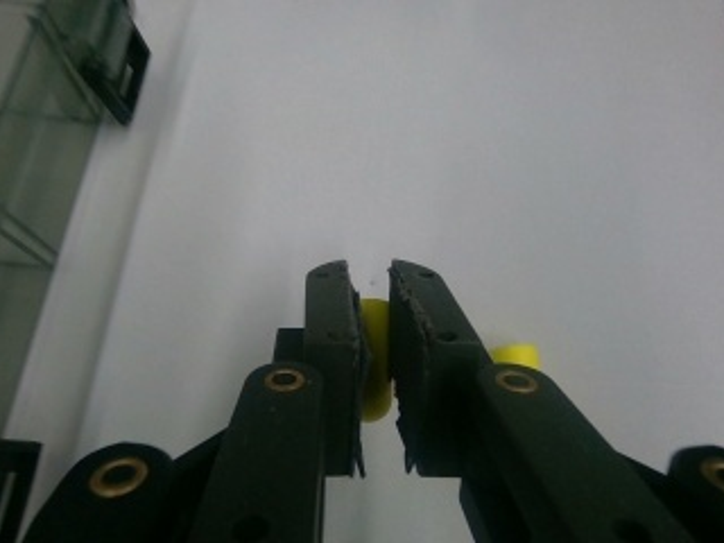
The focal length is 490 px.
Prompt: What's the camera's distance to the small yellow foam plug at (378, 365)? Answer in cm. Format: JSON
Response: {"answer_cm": 9.3}

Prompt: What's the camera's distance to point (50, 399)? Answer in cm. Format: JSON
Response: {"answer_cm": 12.2}

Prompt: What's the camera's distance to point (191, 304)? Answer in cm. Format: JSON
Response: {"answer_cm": 13.5}

